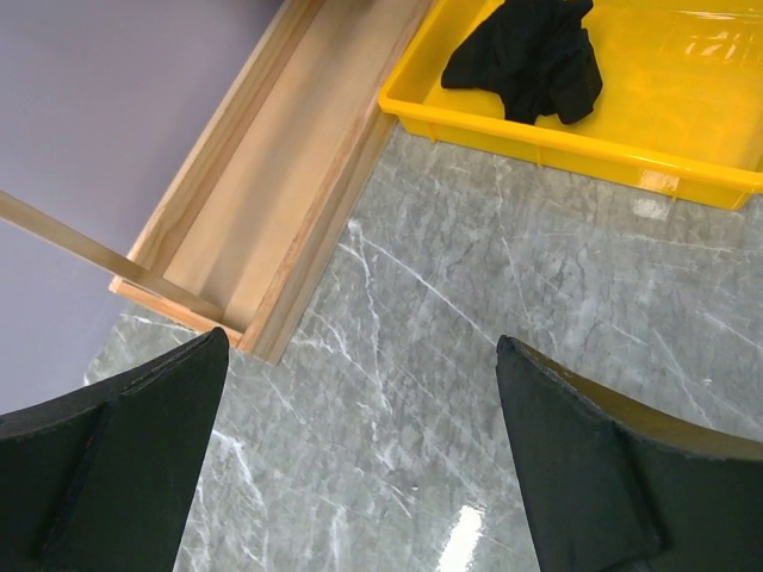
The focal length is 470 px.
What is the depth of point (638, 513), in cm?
6.7
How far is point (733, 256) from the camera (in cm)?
38.0
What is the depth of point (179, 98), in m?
0.606
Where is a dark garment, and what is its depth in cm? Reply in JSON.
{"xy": [531, 56], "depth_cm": 45.4}
